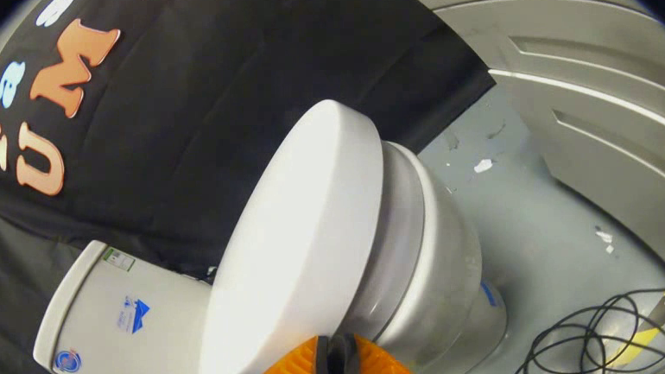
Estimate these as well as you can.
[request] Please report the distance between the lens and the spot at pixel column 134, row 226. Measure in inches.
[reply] 41.3
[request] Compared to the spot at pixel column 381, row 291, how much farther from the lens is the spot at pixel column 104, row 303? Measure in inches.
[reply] 8.4
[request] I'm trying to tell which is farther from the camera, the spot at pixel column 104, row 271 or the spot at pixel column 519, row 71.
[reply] spot at pixel column 104, row 271
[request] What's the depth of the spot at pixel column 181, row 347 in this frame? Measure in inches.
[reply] 14.9
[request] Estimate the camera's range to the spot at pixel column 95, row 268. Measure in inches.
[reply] 15.9
